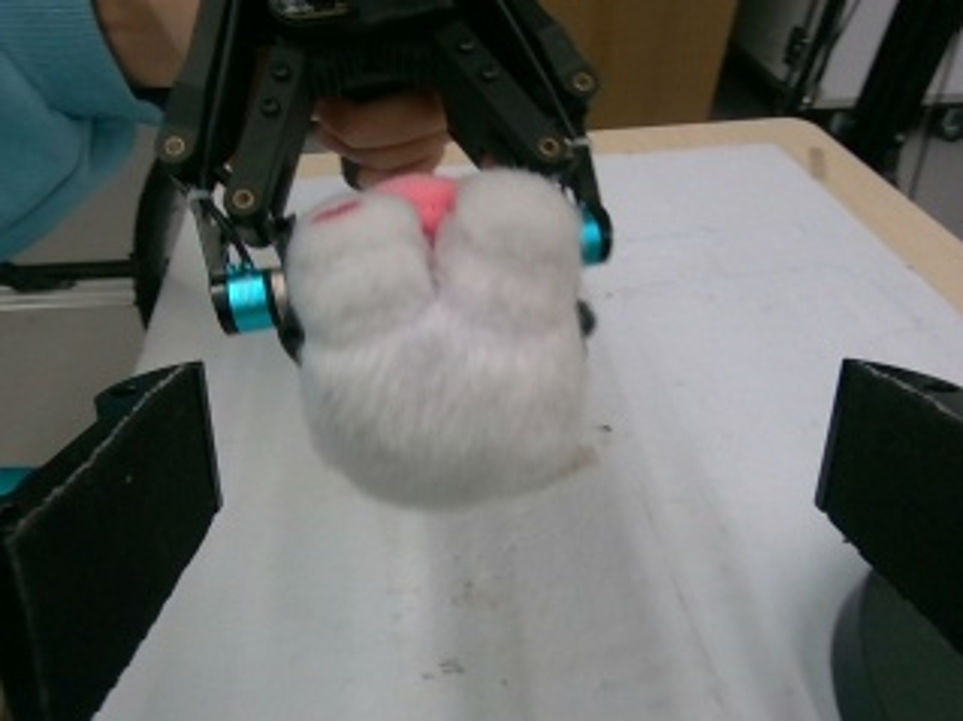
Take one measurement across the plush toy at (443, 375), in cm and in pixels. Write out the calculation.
Real span ≈ 5.5 cm
Edges: (428, 175), (453, 503)
Apparent span = √((453 - 428)² + (503 - 175)²) = 329 px
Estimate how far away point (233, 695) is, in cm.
25.1
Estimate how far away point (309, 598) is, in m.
0.278
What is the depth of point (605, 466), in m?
0.325
